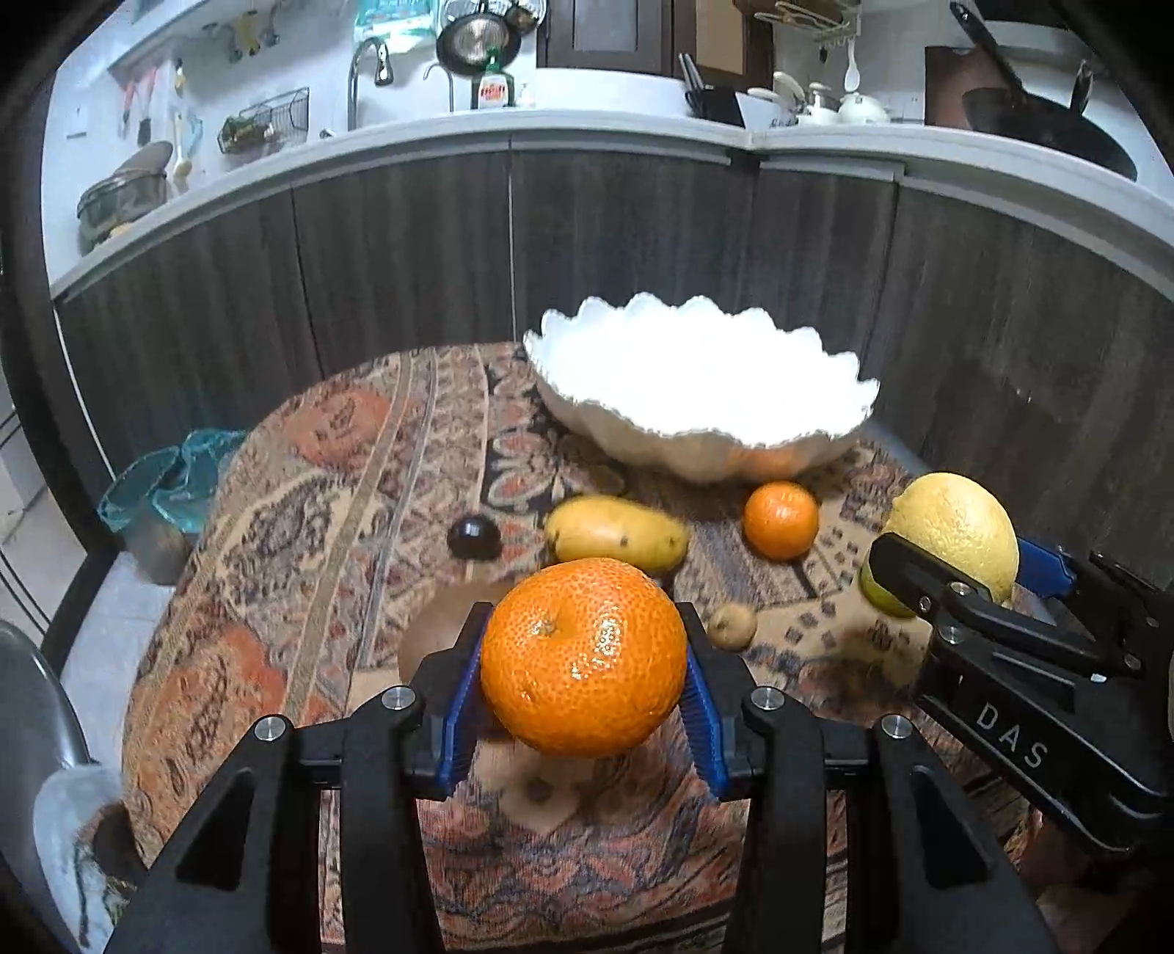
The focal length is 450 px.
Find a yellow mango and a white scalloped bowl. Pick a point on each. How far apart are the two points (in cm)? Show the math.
Yellow mango: pixel (616, 533), depth ~ 21.6 cm
White scalloped bowl: pixel (704, 434), depth ~ 22.6 cm
Difference in the image plane ~ 6.8 cm
Depth difference = 22.6 - 21.6 = 1.0 cm
Straight-line distance = sqrt(difference in the image plane**2 + depth difference**2) = sqrt(6.8**2 + 1.0**2) = 6.9 cm
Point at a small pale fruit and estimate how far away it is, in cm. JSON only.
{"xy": [731, 624], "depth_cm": 19.0}
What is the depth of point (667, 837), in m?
0.129
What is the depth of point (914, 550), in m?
0.115
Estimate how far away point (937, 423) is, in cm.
38.3
